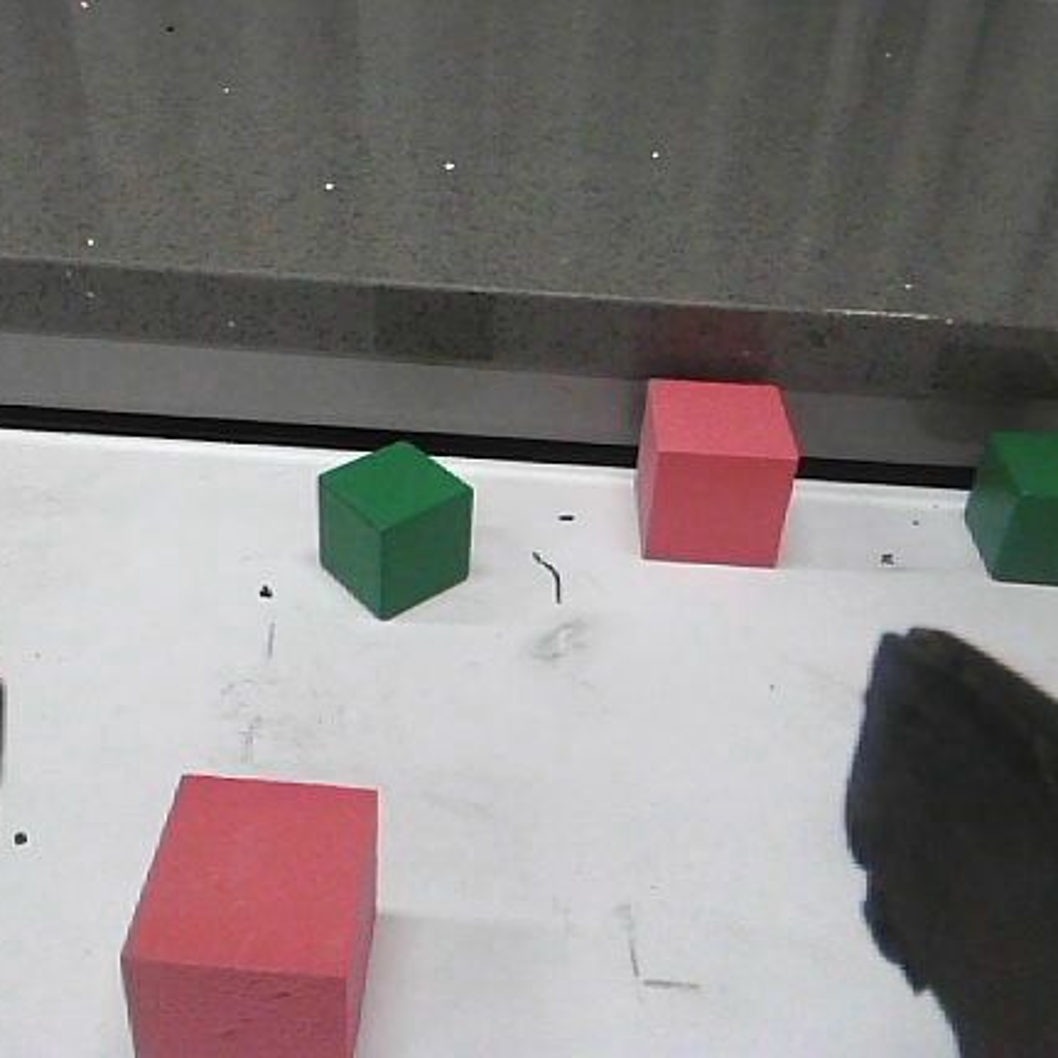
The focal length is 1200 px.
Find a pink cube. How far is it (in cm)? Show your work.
Location: (718, 450)
Edges: (710, 560), (722, 384)
Span in the image = sqrt((722 - 710)^2 + (560 - 384)^2) = 176 px
True span: about 8.0 cm
Depth = focal length * true span / span in the image = 1200 * 8.0 / 176 = 54.5 cm
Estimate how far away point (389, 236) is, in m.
0.597
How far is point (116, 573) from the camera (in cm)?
52.1
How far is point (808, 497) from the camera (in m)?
0.585
